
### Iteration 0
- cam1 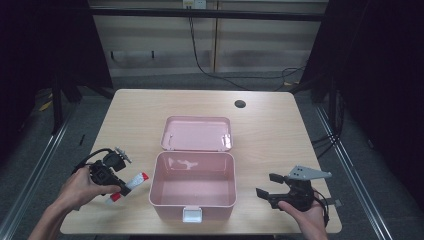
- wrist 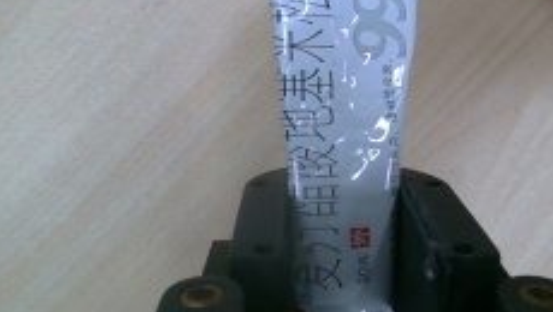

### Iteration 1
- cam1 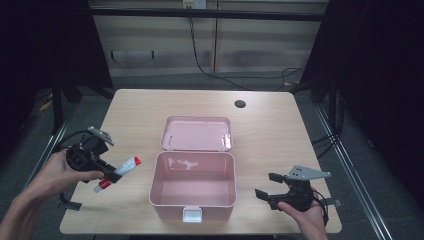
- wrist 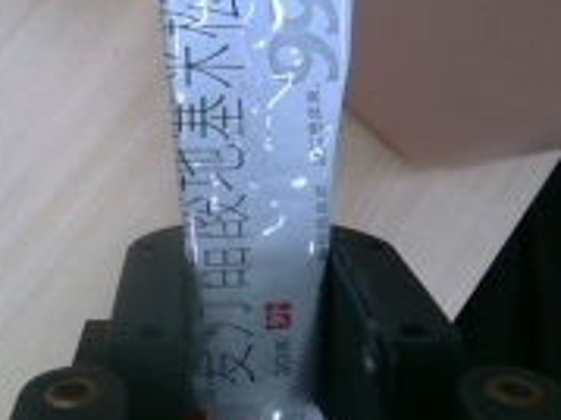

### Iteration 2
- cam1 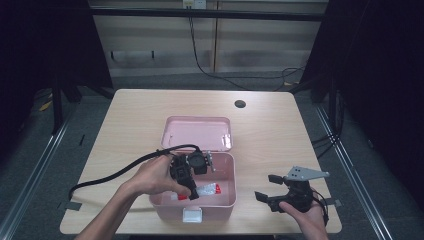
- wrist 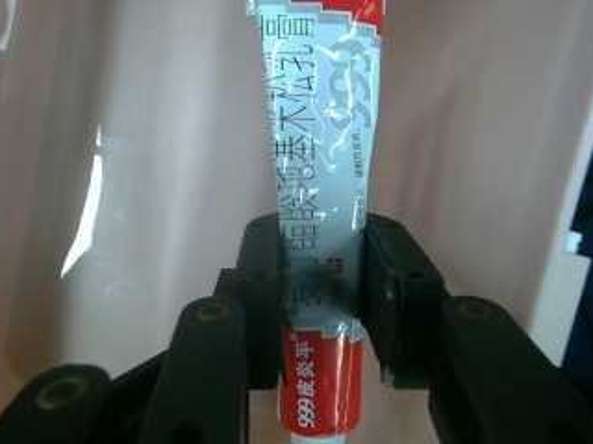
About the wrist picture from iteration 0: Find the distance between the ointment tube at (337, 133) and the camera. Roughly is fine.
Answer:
It's roughly 0.09 m from the lens.
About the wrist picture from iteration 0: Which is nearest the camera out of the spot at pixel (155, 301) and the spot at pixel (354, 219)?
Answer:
The spot at pixel (354, 219), it seems.
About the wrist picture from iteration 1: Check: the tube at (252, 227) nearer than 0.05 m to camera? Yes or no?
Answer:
No.
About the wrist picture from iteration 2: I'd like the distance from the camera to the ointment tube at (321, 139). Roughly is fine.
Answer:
Close to 0.09 m.
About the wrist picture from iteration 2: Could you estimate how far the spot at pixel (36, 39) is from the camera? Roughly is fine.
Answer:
Around 0.17 m.
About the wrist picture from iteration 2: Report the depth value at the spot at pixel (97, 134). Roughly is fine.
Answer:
Around 0.18 m.
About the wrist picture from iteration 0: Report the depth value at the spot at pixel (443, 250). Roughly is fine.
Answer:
About 0.07 m from the camera.
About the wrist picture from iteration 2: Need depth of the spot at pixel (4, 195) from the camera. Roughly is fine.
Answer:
Its depth is about 0.17 m.
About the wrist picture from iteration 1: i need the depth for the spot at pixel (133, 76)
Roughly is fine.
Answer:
0.24 m.
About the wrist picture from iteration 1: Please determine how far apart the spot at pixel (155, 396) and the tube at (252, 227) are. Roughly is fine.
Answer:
It comes to 0.03 m.
